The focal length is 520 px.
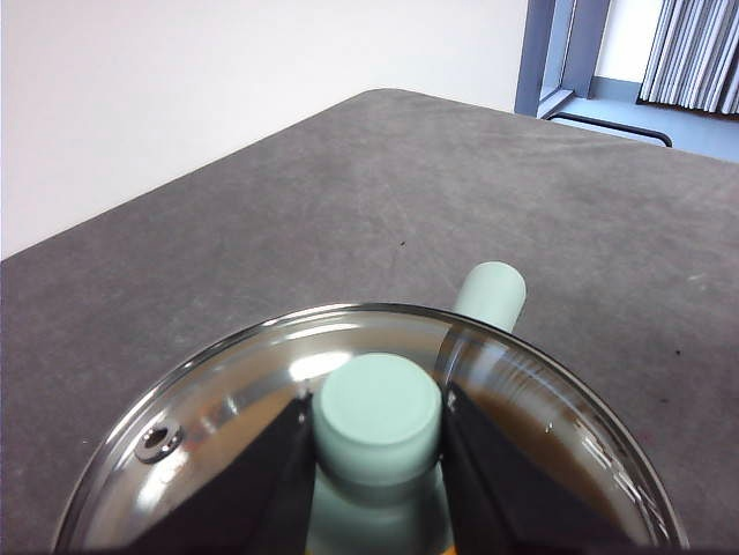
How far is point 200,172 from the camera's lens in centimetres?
62.3

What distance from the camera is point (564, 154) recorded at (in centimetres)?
65.6

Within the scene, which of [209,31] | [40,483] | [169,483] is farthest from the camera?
[209,31]

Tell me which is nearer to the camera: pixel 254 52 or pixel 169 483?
pixel 169 483

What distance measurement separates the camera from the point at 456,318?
0.612 feet

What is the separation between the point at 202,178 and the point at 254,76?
0.149 metres

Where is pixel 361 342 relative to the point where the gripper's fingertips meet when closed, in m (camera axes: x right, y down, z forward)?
(-0.007, -0.007, 0.061)

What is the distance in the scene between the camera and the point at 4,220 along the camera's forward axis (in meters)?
0.475

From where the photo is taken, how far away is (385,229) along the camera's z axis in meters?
0.525

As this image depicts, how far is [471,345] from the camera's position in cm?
18.1

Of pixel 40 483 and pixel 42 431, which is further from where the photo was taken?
pixel 42 431

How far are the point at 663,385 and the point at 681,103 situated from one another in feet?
10.439

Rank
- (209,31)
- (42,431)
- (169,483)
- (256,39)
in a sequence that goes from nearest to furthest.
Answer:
(169,483), (42,431), (209,31), (256,39)

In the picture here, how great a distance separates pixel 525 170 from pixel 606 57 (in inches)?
115.96

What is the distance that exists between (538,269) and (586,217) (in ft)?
0.362

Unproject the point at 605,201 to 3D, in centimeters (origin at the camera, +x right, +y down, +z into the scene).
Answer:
(24.3, -8.2, 56.2)

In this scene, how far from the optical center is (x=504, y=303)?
254 mm

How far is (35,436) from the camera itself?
333 millimetres

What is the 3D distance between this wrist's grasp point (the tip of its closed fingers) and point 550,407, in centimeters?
7.2

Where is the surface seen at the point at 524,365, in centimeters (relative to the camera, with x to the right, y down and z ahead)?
(4.9, 2.9, 17.5)

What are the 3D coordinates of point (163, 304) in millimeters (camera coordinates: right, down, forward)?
(-177, 22, 433)

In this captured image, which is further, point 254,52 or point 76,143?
point 254,52

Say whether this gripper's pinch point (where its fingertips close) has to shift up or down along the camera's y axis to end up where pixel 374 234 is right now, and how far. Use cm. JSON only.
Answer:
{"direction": "up", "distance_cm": 7.3}

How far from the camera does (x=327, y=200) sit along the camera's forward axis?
57.0 cm

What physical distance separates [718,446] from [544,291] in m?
0.166

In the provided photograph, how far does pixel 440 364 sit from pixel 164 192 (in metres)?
0.496

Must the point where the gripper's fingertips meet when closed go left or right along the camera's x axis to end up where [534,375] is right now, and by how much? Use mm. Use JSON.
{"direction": "right", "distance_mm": 50}
